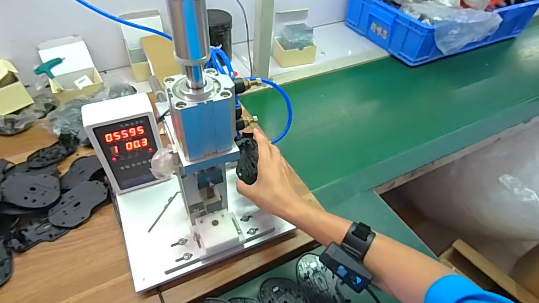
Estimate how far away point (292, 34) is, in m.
1.004
